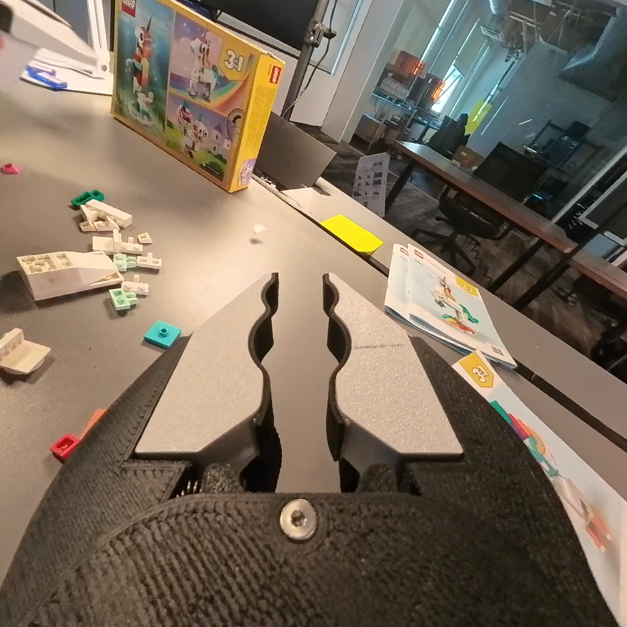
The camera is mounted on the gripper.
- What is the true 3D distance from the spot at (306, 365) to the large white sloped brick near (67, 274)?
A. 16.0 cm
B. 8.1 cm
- A
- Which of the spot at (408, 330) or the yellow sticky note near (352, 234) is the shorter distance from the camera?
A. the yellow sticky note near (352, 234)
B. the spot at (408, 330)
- B
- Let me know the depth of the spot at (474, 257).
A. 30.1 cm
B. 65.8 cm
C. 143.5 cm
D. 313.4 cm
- D
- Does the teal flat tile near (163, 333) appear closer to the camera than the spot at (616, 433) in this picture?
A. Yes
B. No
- A
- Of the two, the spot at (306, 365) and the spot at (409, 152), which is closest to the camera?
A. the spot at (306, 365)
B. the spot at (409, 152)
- A
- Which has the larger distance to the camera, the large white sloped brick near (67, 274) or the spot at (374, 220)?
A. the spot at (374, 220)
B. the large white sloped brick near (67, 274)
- A
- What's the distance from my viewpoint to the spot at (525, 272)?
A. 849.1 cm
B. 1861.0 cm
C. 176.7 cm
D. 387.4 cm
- D
